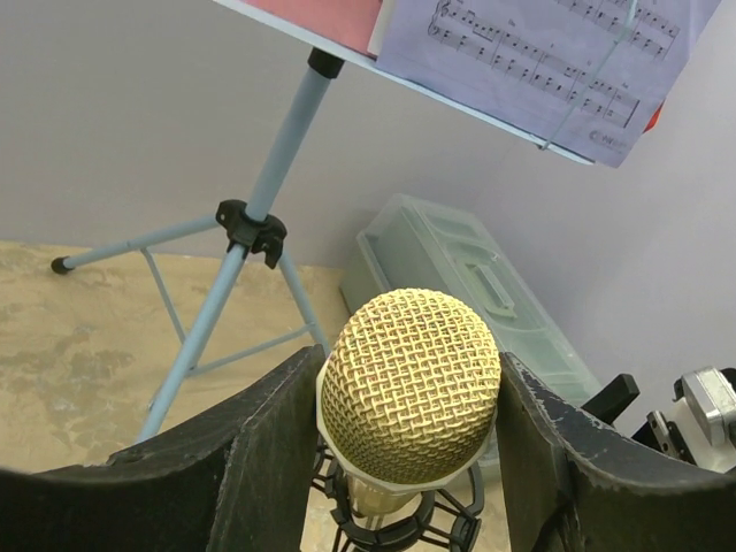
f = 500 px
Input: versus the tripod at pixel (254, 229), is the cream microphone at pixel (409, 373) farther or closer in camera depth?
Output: closer
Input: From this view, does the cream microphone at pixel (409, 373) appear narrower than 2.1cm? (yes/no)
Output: No
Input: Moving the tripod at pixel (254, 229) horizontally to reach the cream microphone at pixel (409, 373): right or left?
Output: right
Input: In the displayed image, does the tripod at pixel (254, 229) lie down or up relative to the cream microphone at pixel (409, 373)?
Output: up
